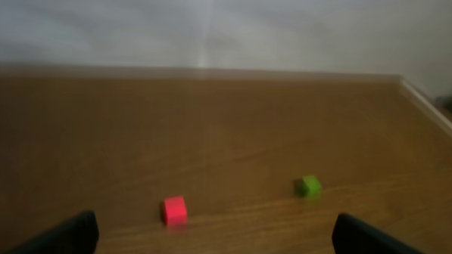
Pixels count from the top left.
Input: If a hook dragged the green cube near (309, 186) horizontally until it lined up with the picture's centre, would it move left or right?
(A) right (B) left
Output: B
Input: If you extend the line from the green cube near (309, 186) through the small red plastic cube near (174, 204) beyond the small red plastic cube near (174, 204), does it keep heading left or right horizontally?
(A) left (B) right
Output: A
